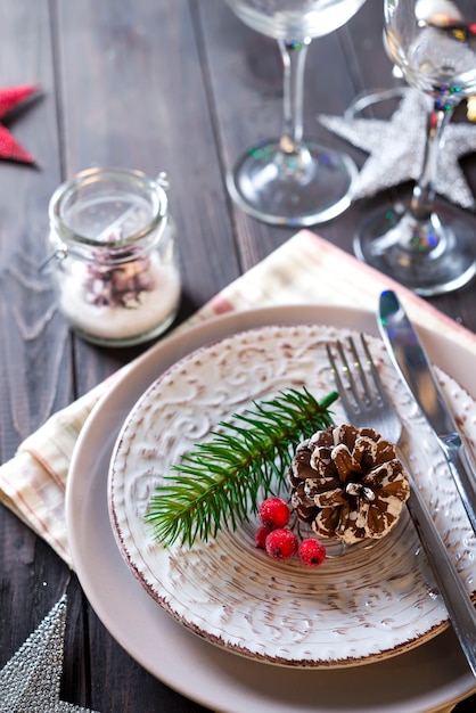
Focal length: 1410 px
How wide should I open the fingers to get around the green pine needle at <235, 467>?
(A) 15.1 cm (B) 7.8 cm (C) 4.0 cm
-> C
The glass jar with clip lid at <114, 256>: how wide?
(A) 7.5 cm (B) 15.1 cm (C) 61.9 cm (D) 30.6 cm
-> A
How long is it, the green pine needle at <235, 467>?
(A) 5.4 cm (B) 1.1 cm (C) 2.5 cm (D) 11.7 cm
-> D
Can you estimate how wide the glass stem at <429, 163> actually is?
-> 0.8 cm.
